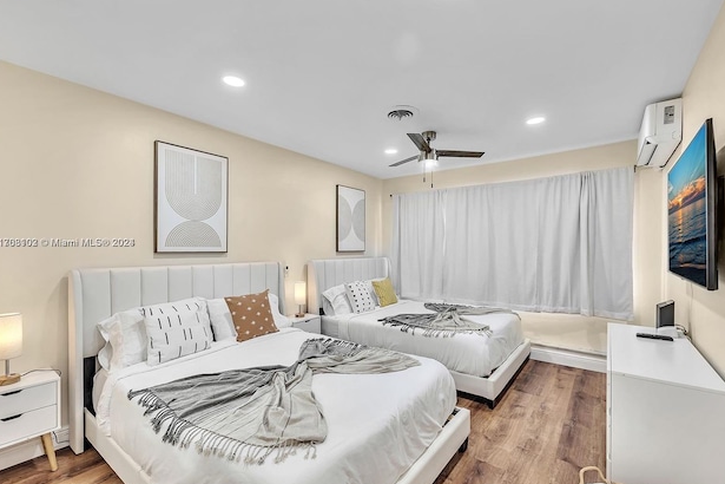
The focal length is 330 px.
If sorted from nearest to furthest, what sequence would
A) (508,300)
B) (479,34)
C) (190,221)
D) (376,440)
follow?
(376,440) < (479,34) < (190,221) < (508,300)

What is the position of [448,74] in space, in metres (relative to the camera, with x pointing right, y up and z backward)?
(0.60, 1.16, -2.31)

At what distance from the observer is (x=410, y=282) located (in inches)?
211

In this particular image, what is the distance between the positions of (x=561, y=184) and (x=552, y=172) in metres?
0.22

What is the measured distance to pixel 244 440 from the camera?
4.60 ft

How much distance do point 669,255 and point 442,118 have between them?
212 centimetres

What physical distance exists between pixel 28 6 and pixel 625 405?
3.65 meters

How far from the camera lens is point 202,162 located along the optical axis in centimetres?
315

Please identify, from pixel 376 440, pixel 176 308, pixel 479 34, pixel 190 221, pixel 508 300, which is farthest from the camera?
pixel 508 300

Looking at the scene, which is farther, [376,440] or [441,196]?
[441,196]

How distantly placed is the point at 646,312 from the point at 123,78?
17.3 ft

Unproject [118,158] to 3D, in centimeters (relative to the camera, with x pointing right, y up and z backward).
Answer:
(-195, 66, -264)

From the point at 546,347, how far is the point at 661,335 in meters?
2.11

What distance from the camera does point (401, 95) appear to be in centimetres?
261

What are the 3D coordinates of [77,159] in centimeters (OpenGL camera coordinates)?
(-210, 60, -243)

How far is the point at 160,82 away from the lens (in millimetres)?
2413

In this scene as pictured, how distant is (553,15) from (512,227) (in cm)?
307

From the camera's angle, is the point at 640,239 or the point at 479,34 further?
the point at 640,239

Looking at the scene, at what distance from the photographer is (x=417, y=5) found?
165cm

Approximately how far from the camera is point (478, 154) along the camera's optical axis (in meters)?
3.25

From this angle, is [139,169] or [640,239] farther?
[640,239]

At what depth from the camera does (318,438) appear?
143 cm

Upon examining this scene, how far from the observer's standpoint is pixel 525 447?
2414mm
